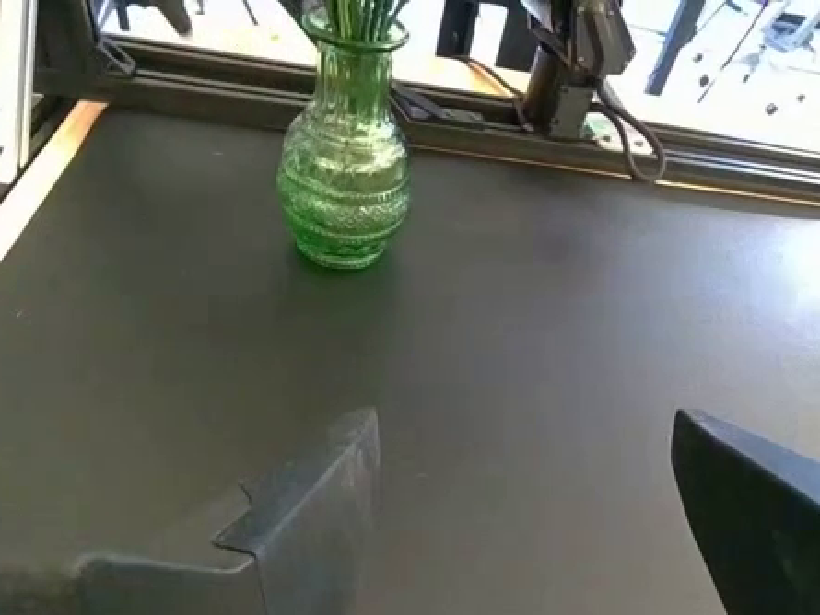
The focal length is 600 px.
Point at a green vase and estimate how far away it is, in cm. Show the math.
Position in the image: (345, 157)
Endpoints: (342, 41), (342, 267)
Size in the image = 267 − 41 = 226 px
Real size ≈ 12.1 cm
Depth = focal length × real size / size in the image = 600 × 12.1 / 226 = 32.1 cm
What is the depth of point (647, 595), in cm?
25.5
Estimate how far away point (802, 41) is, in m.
3.035
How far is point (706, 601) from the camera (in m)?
0.259
